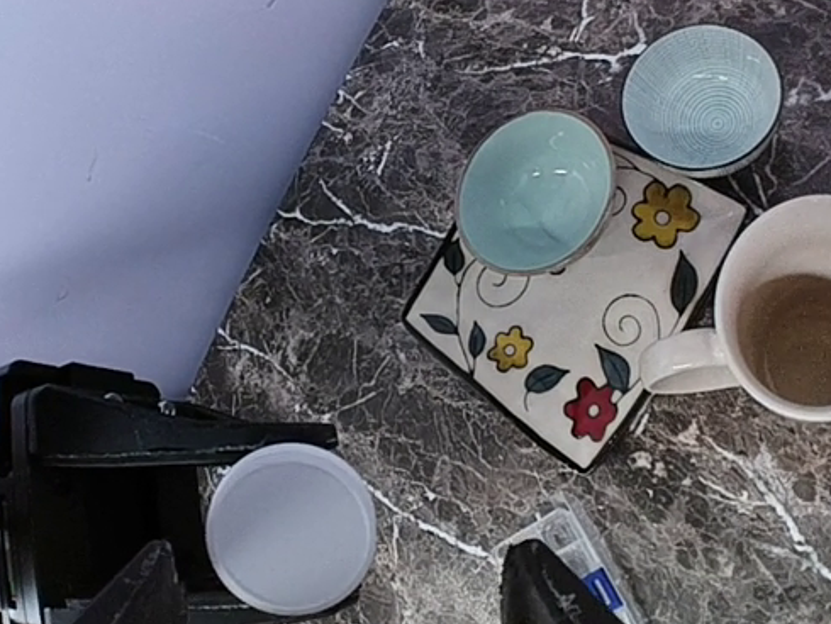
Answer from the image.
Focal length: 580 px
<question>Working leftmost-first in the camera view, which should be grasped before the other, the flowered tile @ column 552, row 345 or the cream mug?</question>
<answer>the flowered tile</answer>
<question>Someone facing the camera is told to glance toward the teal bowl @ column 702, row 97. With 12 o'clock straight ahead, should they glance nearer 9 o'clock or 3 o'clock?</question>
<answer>9 o'clock</answer>
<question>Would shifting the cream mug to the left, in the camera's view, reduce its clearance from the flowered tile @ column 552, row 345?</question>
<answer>yes</answer>
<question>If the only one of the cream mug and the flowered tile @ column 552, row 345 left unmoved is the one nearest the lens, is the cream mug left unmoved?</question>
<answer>yes</answer>
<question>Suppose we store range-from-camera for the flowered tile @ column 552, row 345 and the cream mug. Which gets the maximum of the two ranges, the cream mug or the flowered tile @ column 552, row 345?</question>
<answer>the flowered tile</answer>
